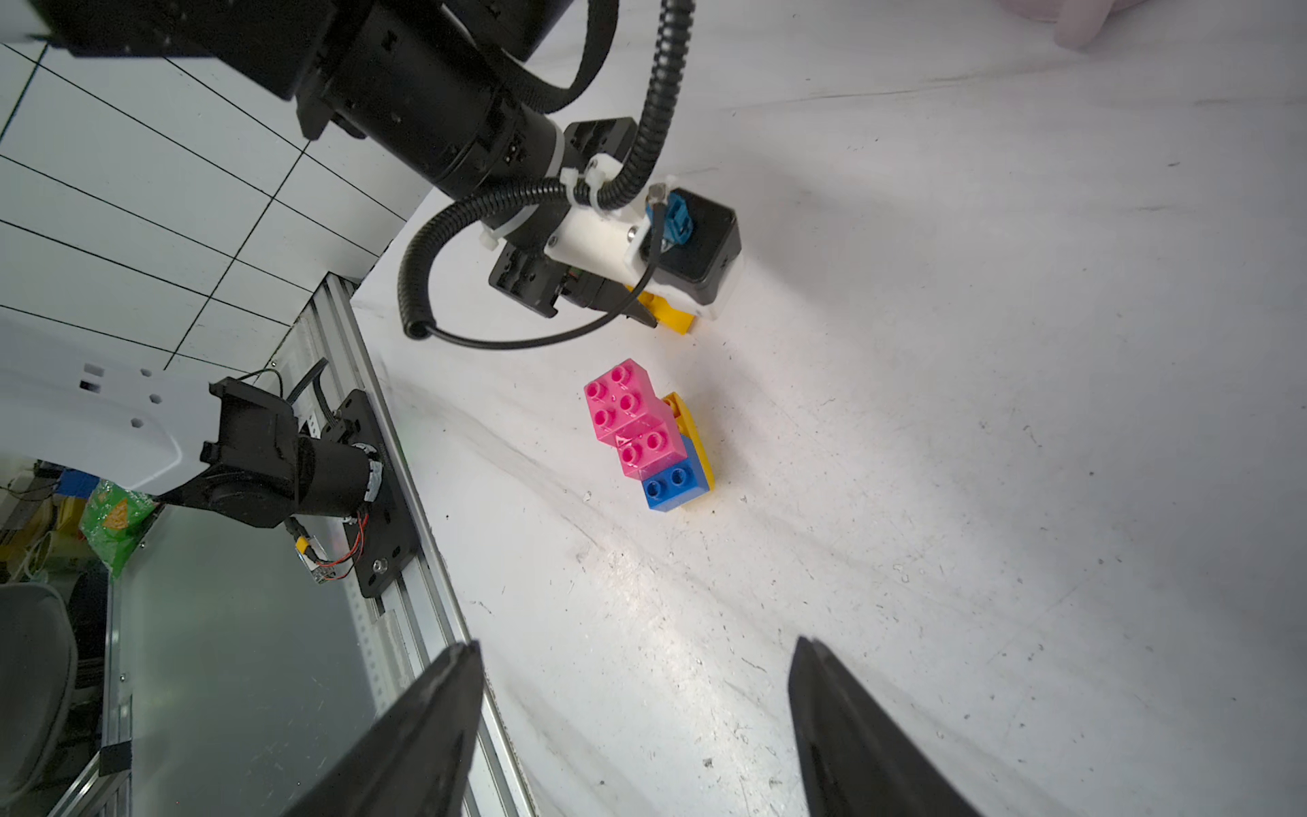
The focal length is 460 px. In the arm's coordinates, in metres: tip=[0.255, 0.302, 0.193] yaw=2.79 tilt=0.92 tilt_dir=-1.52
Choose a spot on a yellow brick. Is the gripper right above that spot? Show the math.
Yellow brick: at (700, 454)
Where the gripper would land: (788, 622)
Gap right in the image: about -0.041 m
Gap up in the image: about 0.087 m
Image right, in the arm's axes = (cos(yaw), sin(yaw)) = (cos(2.79), sin(2.79)) = (-0.939, 0.344)
Image up, in the arm's axes = (-sin(yaw), cos(yaw)) = (-0.344, -0.939)
Move = gap right * image right + gap up * image up = -0.041 * (-0.939, 0.344) + 0.087 * (-0.344, -0.939) = (0.009, -0.096) m
New position = tip + move = (0.255, 0.302) + (0.009, -0.096) = (0.264, 0.206) m
Length of the move = sqrt(0.009^2 + (-0.096)^2) = 0.096 m
Lined up (within 0.02 m)? 0.096 >= 0.02, so no
